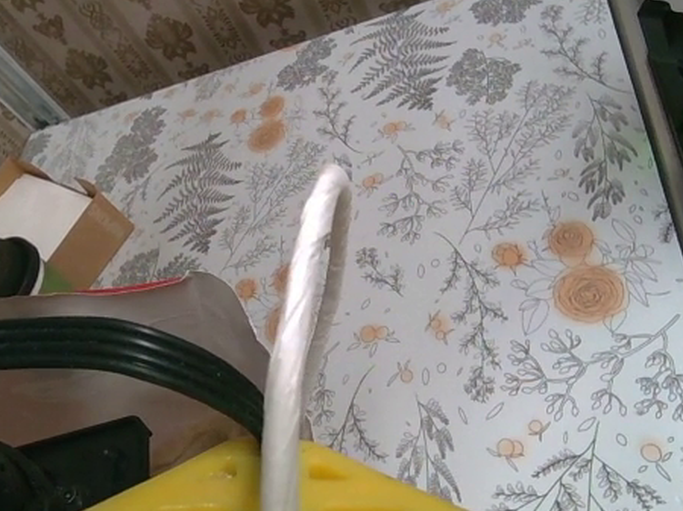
How much further along its pointing direction must the tool tip go to reach the level of the black lid at (2, 267) in metres?
Answer:
Roughly 0.330m
Which way, and how far, should the hand shift sideways to be centered on the black lid at (2, 267) in metres?
Answer:
0.201m left
